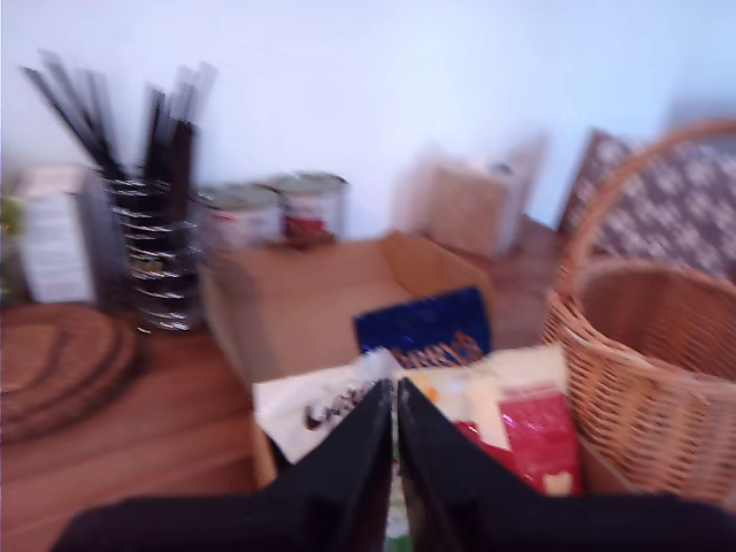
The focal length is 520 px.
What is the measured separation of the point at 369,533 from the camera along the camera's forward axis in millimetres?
97

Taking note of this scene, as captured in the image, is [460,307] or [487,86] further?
[487,86]

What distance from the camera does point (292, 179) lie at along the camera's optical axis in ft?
2.198

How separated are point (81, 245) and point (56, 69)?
188 mm

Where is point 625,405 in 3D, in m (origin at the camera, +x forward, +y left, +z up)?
(0.345, -0.164, -0.081)

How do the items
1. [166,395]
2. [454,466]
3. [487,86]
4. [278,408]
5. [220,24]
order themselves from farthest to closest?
[487,86], [220,24], [166,395], [278,408], [454,466]

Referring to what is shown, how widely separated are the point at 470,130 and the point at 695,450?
0.609 m

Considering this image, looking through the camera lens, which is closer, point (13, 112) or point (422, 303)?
point (422, 303)

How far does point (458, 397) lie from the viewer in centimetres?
35.9

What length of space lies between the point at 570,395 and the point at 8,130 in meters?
0.611

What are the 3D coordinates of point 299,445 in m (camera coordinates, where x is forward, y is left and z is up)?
(0.318, 0.047, -0.100)

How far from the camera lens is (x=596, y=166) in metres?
0.830

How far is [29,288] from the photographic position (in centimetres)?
54.4

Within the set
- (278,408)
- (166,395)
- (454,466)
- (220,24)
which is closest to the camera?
(454,466)

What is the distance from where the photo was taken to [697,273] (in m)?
0.471

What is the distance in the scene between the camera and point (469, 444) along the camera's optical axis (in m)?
0.095

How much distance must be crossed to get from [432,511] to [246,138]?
25.83 inches

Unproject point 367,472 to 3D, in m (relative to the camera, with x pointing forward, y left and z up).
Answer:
(0.090, 0.001, -0.033)

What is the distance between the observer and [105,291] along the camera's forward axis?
598mm

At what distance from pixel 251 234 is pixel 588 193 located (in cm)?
55.0

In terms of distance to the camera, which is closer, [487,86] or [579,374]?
[579,374]

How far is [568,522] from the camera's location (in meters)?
0.054

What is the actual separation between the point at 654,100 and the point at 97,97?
952 millimetres
